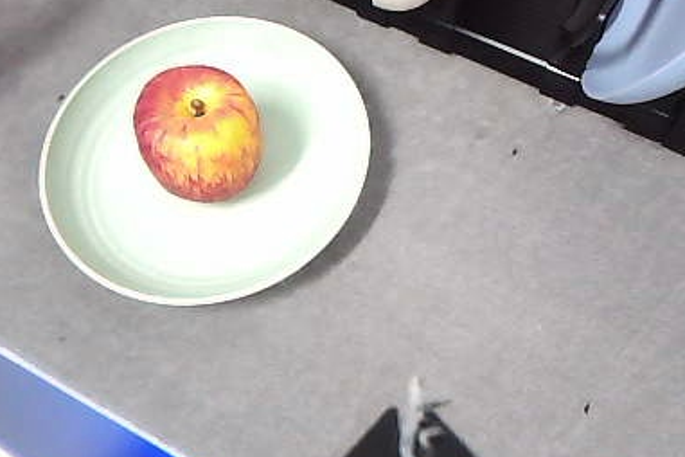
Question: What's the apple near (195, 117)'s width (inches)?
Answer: 2.6

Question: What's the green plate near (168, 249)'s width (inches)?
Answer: 7.8

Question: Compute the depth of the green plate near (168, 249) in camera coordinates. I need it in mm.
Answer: 483

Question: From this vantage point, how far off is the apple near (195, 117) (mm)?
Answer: 443

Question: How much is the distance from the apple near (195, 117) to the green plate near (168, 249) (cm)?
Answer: 8.5

